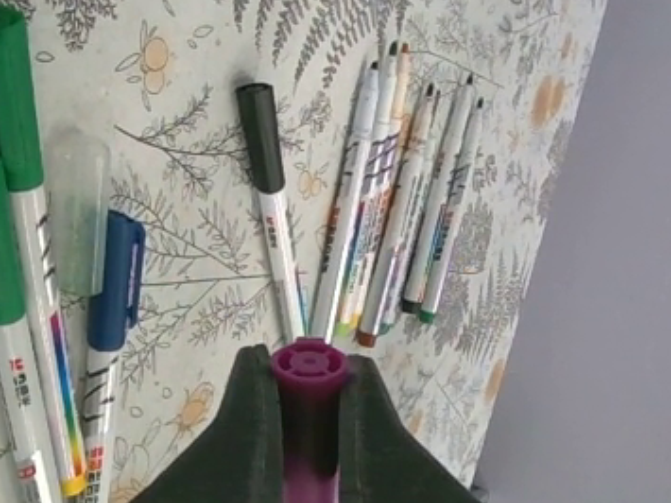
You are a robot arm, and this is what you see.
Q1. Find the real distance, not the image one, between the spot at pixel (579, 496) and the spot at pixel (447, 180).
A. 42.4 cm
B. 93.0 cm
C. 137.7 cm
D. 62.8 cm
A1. A.

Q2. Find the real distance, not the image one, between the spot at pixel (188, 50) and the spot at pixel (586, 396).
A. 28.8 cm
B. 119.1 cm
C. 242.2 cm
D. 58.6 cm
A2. D.

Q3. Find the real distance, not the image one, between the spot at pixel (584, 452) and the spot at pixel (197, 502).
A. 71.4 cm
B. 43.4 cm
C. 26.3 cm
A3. A.

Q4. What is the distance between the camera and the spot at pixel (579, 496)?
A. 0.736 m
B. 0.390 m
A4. A.

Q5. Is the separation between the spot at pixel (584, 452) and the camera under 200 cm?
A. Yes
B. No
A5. A.

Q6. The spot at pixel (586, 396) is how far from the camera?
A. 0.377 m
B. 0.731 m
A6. B.

